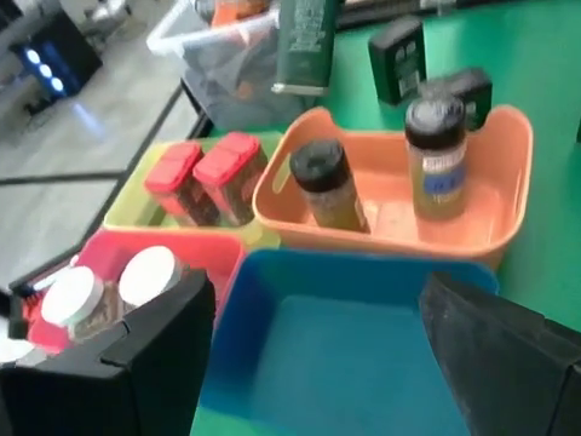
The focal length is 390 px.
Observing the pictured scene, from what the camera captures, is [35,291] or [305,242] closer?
[305,242]

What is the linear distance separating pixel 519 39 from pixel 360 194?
30.5 centimetres

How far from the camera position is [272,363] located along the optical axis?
329 mm

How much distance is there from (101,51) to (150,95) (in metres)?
1.485

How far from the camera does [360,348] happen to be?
31.4 cm

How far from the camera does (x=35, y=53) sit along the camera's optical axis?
120.31 inches

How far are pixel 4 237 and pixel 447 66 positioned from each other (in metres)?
2.571

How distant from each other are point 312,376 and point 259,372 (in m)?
0.046

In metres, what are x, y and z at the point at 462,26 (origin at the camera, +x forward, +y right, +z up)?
(0.556, 0.243, 0.270)

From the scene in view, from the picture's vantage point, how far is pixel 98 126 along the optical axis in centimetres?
274.4

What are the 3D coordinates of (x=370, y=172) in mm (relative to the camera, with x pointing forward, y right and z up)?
(420, 85, 48)

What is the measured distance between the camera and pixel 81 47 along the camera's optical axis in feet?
10.957

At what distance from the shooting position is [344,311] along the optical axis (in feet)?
1.104

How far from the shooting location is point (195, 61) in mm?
474

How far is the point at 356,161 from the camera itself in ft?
1.377

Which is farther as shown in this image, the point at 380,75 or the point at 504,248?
the point at 380,75

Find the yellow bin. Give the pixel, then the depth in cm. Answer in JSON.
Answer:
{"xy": [137, 199], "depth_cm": 45.6}

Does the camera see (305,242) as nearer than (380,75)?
Yes
